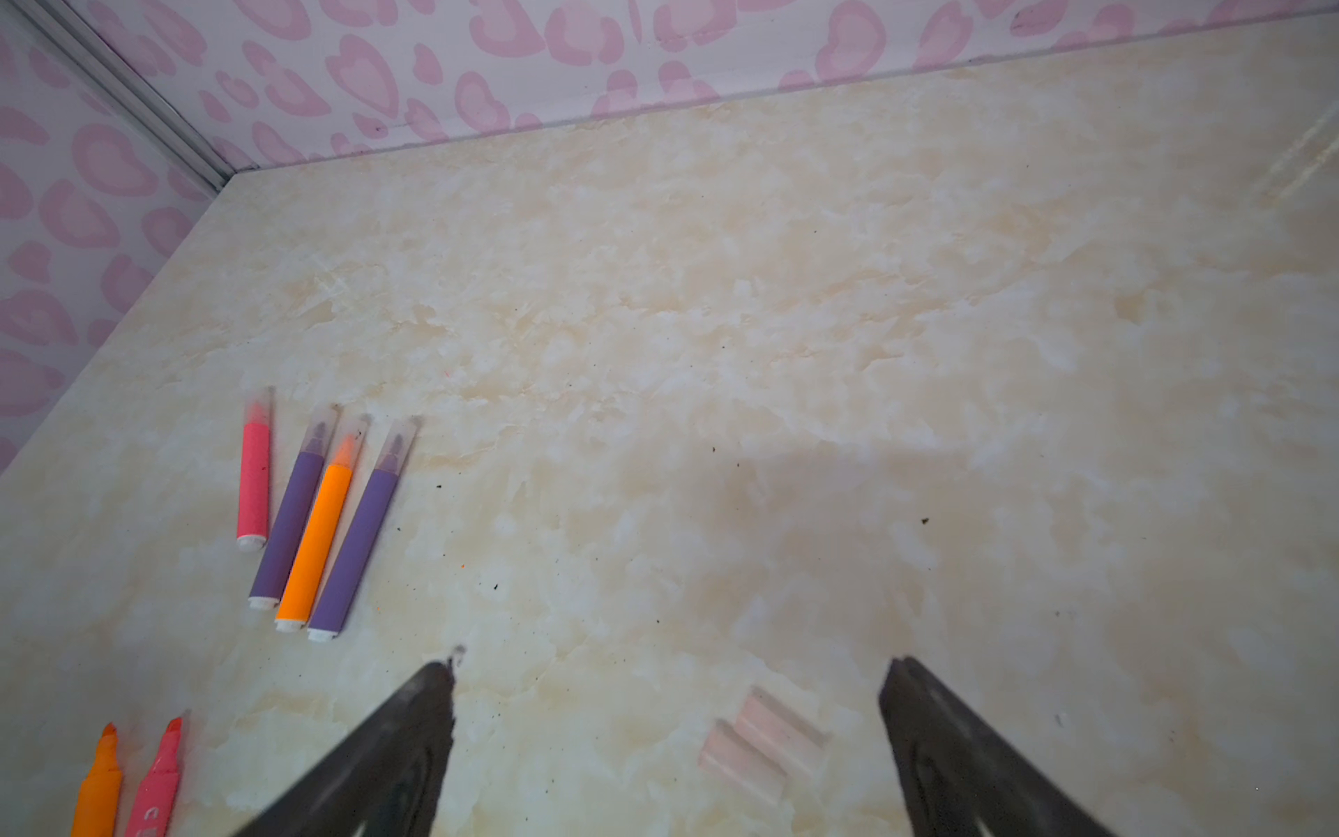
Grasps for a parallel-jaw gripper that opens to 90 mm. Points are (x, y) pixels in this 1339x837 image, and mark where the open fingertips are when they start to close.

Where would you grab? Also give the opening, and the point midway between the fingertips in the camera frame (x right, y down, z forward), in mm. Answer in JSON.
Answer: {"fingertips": [[348, 508], [418, 500]], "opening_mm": 53, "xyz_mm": [-187, 52, 309]}

